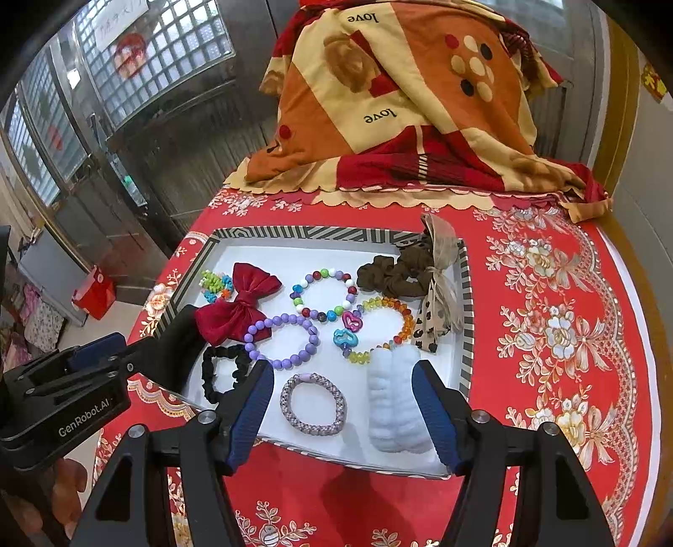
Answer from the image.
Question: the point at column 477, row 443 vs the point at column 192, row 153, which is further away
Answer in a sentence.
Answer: My answer is the point at column 192, row 153.

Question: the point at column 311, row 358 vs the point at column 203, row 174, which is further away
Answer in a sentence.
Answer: My answer is the point at column 203, row 174.

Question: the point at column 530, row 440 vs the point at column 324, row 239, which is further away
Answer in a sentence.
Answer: My answer is the point at column 324, row 239.

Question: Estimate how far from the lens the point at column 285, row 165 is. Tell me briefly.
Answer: 42.9 centimeters, roughly.

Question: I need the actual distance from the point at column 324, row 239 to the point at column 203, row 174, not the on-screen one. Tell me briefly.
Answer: ~74.4 centimeters

